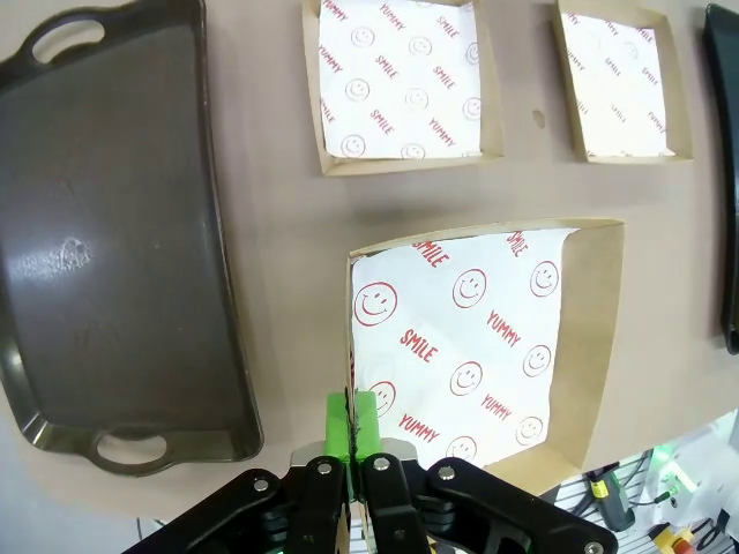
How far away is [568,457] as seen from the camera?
19.6 centimetres

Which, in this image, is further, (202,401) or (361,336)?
(202,401)

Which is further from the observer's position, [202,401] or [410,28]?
[202,401]

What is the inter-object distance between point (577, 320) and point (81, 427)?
0.43 metres

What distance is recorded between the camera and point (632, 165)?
0.32m

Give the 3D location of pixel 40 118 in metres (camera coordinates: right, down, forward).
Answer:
(-0.286, -0.149, 0.273)

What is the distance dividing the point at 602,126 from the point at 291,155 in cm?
26.7

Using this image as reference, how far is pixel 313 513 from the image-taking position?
86 mm

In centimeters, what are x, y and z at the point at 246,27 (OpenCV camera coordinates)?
(-9.1, -20.3, 27.7)

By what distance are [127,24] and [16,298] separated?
26.9 cm

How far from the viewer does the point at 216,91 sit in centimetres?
28.7

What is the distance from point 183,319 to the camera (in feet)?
1.04

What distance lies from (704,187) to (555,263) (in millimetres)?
318

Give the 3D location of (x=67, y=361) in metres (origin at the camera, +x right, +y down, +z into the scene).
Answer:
(-0.274, 0.071, 0.319)

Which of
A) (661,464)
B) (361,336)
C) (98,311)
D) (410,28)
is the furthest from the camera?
(661,464)

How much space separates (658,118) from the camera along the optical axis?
0.30 metres

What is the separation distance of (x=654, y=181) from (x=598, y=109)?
0.298 feet

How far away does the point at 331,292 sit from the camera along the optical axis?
12.73 inches

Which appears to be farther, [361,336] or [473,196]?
[473,196]

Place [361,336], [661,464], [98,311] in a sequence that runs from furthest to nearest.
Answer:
[661,464] > [98,311] > [361,336]

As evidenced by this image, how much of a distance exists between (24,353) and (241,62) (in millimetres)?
341

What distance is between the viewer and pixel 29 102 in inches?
10.60

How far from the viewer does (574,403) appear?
18.8 centimetres
